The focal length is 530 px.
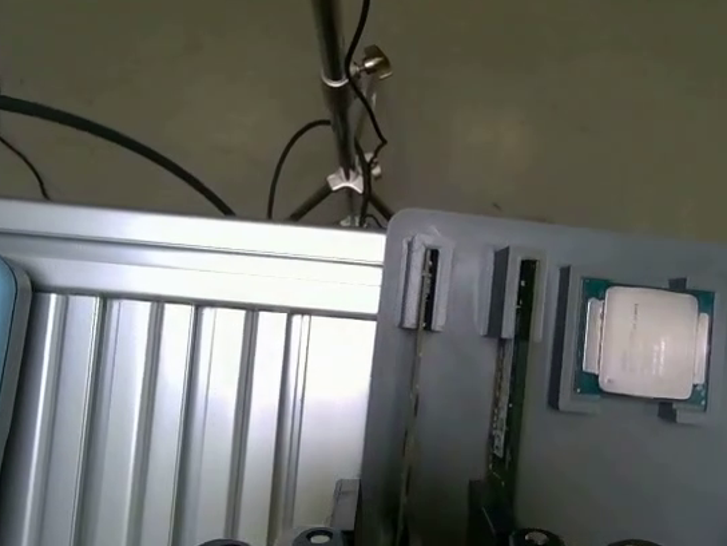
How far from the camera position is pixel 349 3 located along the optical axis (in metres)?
1.153

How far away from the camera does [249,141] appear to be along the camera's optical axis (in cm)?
111.4

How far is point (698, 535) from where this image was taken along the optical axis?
206 millimetres

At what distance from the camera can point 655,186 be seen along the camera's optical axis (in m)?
1.107

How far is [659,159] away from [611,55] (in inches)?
9.87

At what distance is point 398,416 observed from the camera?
8.25 inches

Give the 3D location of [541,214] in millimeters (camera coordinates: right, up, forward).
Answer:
(374, 121, 1099)

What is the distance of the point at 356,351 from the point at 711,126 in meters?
1.227

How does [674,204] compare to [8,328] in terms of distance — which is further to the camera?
[674,204]

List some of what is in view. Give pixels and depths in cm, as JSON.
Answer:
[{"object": "grey parts tray", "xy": [643, 493], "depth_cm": 20.8}]

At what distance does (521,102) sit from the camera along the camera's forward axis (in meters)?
1.131

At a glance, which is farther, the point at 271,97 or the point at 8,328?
the point at 271,97

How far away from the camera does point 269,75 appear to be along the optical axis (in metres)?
1.133

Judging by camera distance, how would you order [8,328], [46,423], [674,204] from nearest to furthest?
[8,328]
[46,423]
[674,204]

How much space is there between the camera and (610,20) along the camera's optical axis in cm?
115.6

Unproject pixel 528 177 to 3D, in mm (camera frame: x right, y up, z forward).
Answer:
(348, 201, 1110)

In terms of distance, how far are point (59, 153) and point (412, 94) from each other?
746mm
